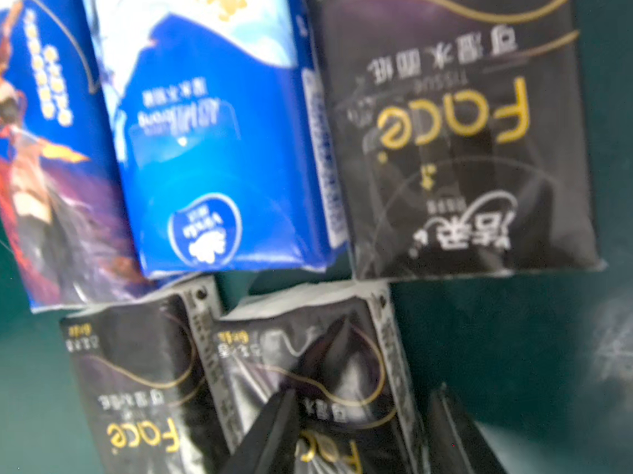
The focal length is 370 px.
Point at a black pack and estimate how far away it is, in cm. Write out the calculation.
Location: (440, 0)
Edges: (326, 95), (578, 70)
Size in the image = √((578 − 326)² + (95 − 70)²) = 253 px
True size ≈ 4.5 cm
Distance from the camera = focal length × true size ÷ size in the image = 370 × 4.5 ÷ 253 = 6.6 cm
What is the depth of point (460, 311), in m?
0.10
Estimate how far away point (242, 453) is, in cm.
6.9
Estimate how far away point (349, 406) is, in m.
0.08
